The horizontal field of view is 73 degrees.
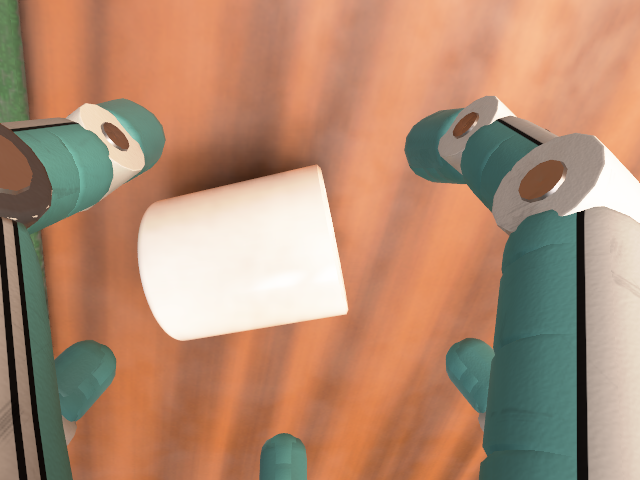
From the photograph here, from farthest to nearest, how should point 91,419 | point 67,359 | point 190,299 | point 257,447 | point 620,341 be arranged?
point 257,447
point 91,419
point 190,299
point 67,359
point 620,341

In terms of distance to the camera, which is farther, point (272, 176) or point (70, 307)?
point (70, 307)

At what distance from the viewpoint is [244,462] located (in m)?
0.371

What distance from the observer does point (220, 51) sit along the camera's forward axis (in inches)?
8.64

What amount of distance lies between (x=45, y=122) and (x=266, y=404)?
30.6 cm

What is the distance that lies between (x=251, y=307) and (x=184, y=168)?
9.7 centimetres

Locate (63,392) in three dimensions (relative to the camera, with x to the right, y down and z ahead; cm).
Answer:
(-7.6, 4.5, 12.7)

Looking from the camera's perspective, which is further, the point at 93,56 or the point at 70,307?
the point at 70,307

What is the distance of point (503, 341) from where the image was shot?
0.176 feet

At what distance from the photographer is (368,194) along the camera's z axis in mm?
262

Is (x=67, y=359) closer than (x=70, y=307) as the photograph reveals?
Yes

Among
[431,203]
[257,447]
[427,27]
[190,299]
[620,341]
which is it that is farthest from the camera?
[257,447]

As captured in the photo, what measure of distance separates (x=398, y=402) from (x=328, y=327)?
0.325 feet

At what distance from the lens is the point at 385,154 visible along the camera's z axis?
251 mm

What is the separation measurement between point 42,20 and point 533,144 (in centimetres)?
23.4

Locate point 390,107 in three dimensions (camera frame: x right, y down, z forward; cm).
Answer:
(3.9, -7.3, 23.9)

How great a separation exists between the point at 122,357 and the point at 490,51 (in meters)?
0.305

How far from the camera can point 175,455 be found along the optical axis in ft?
1.184

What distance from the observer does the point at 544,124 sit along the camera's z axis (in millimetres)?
250

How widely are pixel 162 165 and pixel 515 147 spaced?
0.212 metres

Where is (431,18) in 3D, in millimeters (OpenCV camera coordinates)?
(57, -112, 219)

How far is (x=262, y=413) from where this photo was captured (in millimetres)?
345

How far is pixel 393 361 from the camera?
1.078 ft
